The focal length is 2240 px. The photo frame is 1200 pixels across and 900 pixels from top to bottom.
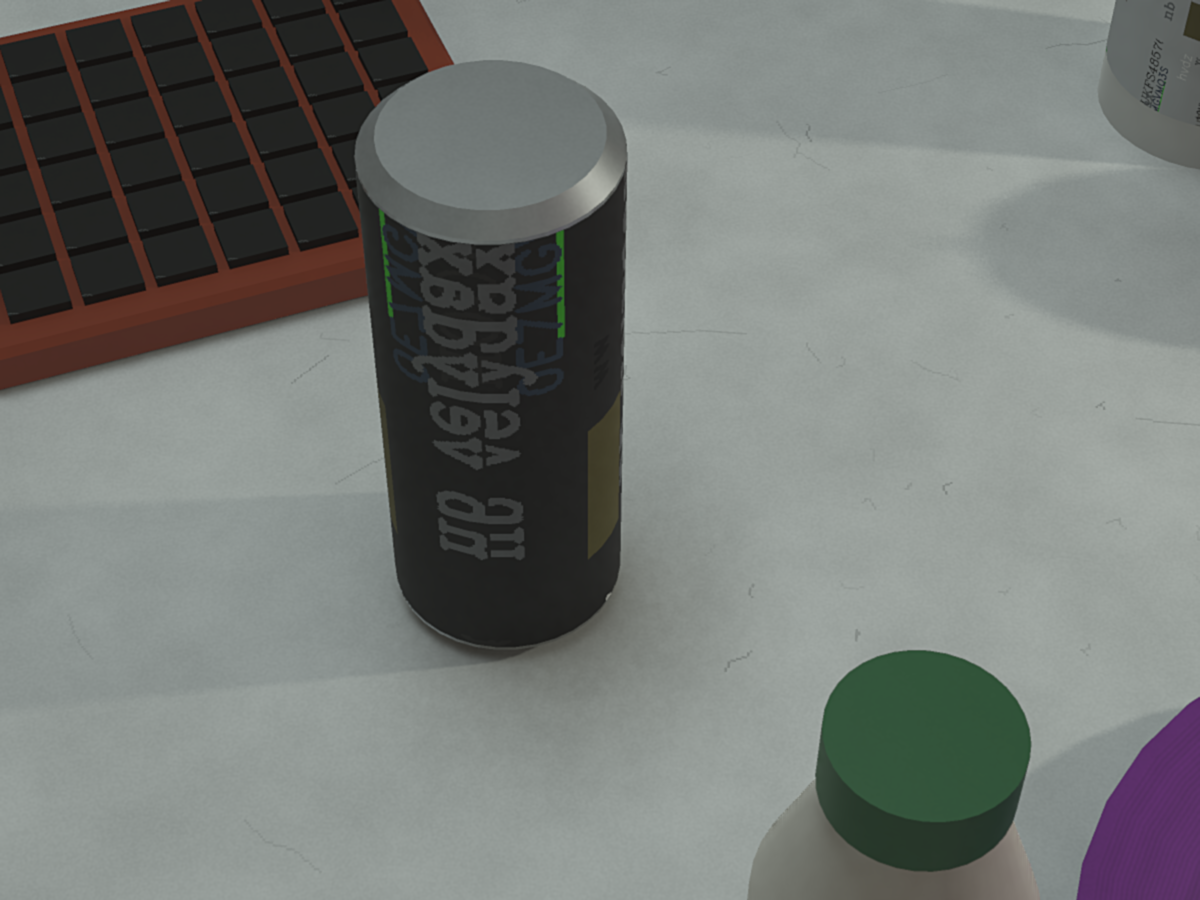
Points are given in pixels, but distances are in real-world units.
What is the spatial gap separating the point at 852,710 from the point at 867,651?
194 mm

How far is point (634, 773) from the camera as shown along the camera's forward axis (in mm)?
494

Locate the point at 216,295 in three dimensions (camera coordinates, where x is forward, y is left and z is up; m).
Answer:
(0.576, 0.098, 0.040)

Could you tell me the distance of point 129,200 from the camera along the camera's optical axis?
59.5 centimetres

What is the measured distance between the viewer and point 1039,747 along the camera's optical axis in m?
0.499

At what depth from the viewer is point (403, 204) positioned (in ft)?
1.386

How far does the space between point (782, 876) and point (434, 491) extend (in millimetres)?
157

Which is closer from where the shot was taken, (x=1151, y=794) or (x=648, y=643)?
(x=1151, y=794)

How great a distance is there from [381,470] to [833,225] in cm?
14.9

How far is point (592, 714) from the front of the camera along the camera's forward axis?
1.656 ft

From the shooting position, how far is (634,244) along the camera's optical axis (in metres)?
0.610

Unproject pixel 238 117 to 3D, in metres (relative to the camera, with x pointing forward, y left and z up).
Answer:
(0.623, 0.100, 0.092)

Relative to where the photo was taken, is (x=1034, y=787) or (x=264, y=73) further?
(x=264, y=73)

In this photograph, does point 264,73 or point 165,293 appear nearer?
point 165,293

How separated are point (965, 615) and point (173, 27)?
28.9cm

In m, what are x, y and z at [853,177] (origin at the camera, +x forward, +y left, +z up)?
(0.629, -0.071, 0.076)

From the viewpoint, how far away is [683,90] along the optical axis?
0.654m

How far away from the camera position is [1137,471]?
1.820 ft

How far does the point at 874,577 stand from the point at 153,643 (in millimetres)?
169

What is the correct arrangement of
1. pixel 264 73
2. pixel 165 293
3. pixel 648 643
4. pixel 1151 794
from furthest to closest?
1. pixel 264 73
2. pixel 165 293
3. pixel 648 643
4. pixel 1151 794

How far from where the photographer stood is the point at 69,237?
58.5cm

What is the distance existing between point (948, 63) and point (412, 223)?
288 mm

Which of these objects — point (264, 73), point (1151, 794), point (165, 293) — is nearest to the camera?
point (1151, 794)
